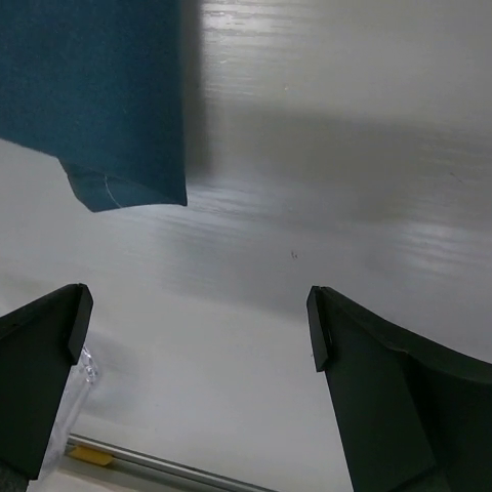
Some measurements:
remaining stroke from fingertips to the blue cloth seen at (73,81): 6 centimeters
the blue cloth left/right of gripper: Left
